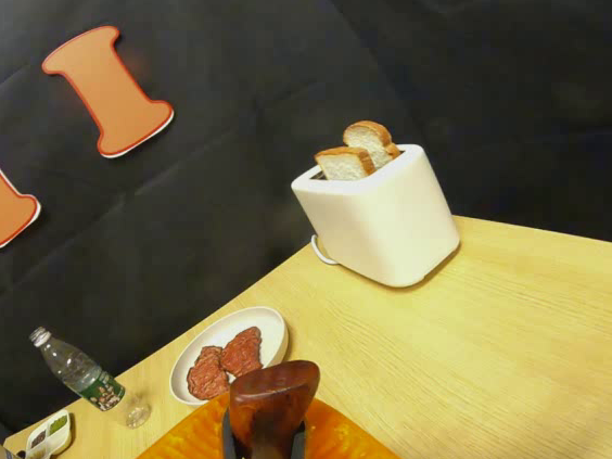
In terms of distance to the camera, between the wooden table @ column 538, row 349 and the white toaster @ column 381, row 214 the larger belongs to the white toaster.
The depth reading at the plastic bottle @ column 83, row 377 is 34.4 centimeters.
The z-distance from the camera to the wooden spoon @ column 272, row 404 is 9.1 centimeters.
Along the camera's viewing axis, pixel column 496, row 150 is 59.0 centimeters out.
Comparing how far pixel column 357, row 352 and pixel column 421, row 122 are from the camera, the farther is pixel column 421, row 122.
